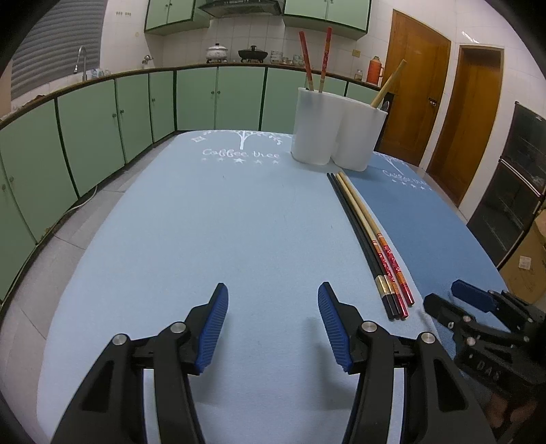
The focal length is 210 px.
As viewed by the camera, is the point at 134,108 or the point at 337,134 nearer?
the point at 337,134

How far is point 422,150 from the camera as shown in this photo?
212.3cm

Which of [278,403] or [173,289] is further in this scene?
[173,289]

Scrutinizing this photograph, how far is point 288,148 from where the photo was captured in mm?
372

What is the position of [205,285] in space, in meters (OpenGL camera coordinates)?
(-0.050, -0.039, -0.146)

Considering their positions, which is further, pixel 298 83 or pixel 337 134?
pixel 298 83

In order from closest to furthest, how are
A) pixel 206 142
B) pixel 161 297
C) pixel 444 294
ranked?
pixel 161 297 → pixel 444 294 → pixel 206 142

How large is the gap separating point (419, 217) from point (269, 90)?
184.1 cm

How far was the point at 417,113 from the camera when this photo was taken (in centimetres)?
181.8

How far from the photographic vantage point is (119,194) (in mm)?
1055

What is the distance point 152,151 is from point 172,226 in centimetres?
183.3

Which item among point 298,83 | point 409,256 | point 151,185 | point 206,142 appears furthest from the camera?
point 298,83

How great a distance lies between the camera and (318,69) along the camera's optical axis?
1.739 m

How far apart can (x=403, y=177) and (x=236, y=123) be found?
1.841m

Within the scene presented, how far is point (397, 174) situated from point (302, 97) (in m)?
0.261

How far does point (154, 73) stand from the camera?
118.2cm

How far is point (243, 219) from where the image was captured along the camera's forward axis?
20.6cm

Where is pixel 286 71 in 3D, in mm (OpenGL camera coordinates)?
(118, 1409, -1435)

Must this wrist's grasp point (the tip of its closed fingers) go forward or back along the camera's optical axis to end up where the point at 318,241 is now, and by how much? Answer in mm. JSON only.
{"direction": "forward", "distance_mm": 65}

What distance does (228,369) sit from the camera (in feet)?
0.337

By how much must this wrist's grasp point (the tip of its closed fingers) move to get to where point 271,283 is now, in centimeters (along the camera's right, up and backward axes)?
(0.0, -0.4, -2.4)

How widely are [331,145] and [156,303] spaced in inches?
12.84

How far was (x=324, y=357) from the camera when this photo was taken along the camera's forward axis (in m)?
0.114

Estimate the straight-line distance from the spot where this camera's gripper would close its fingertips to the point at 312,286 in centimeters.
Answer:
4.1

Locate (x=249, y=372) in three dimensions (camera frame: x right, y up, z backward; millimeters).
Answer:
(-14, -83, -103)

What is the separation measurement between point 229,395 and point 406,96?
9.418 feet

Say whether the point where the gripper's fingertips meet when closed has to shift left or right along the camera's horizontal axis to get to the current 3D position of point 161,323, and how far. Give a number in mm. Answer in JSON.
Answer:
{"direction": "left", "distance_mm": 75}
